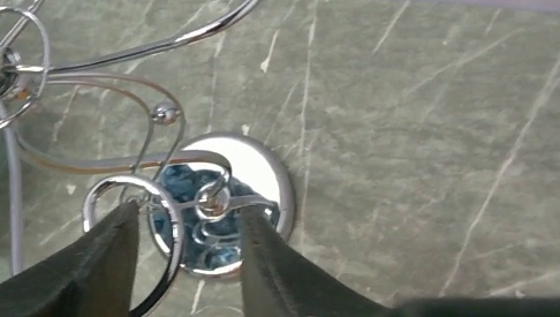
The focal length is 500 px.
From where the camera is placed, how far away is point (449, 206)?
45.4 centimetres

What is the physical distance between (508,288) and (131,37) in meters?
0.456

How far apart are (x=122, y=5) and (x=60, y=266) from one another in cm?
56.3

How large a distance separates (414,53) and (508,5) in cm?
9.3

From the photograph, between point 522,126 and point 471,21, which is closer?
point 522,126

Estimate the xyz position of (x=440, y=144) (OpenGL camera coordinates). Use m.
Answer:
(0.141, 0.012, -0.471)

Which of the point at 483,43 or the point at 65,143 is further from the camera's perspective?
the point at 65,143

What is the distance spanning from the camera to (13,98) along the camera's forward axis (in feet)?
0.689

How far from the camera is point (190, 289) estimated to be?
18.72 inches

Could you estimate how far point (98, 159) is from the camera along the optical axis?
1.748 ft

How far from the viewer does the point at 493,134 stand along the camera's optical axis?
46.5 centimetres

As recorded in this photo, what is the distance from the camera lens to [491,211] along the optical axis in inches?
17.62

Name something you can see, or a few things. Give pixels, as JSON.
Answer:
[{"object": "chrome curl", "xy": [152, 205]}]

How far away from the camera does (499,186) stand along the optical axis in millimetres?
452

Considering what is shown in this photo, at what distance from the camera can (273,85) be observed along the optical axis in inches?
20.45

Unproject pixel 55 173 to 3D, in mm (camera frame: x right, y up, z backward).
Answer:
(-256, -17, -542)

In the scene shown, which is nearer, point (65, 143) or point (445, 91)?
point (445, 91)

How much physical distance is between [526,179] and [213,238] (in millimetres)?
274
